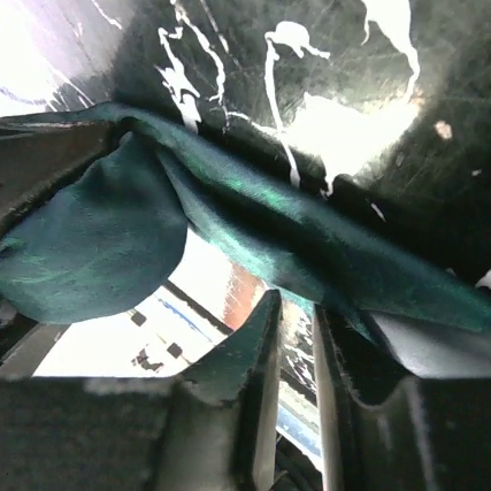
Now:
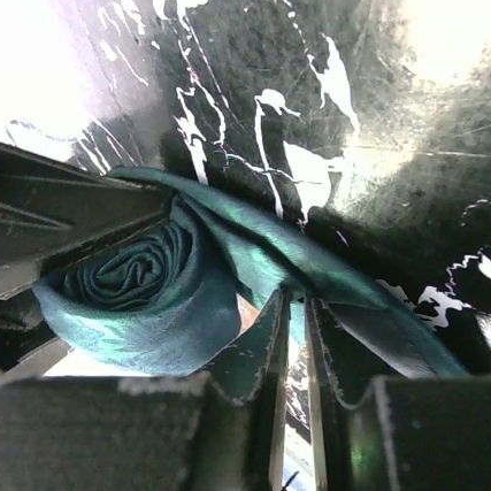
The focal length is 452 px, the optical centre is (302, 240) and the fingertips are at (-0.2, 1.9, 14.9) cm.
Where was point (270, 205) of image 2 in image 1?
[283, 172]
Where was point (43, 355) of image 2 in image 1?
[27, 349]
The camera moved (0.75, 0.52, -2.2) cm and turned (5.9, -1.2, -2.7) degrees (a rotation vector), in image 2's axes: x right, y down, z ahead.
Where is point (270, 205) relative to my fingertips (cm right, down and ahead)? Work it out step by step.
Same point in image 1: (283, 172)
Lens distortion: small
Without the rotation = (283, 172) rotated by (-5.9, 1.2, 2.7) degrees = (295, 218)
Disparity in x = 295 - 270 = 25 px
Pixels from centre = 295 - 302 = -7 px
Depth = (focal length × move right - pixels from centre × move ahead) / disparity = (452 × 0.75 - (-7) × (-2.2)) / 25 = (339 - 15.4) / 25 = 323.6 / 25 = 12.9 cm
Right of the camera = (x - centre x) × depth / focal length = (270 - 302) × 12.9 / 452 = -0.9 cm
Down from the camera = (y - centre y) × depth / focal length = (205 - 240) × 12.9 / 452 = -1.0 cm
From the fingertips = (right, down, depth) - fingertips = (-0.9, -1.0, 12.9) - (-0.2, 1.9, 14.9) = (-0.7, -2.9, -2.0) cm
Would closing now pinch that exact spot? no
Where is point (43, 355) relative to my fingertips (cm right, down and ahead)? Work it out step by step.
Same point in image 1: (27, 349)
Lens distortion: small
Without the rotation = (27, 349) rotated by (-5.9, 1.2, 2.7) degrees = (26, 385)
Disparity in y = 385 - 355 = 30 px
Pixels from centre = 385 - 240 = 145 px
Depth = (focal length × move down - pixels from centre × move ahead) / disparity = (452 × 0.52 - 145 × (-2.2)) / 30 = (235.04 - (-319)) / 30 = 554.04 / 30 = 18.5 cm
Right of the camera ≈ -10.8 cm
Down from the camera ≈ 4.8 cm
From the fingertips = (right, down, depth) - fingertips = (-10.8, 4.8, 18.5) - (-0.2, 1.9, 14.9) = (-10.6, 2.9, 3.6) cm
Would closing now pinch that exact spot? no
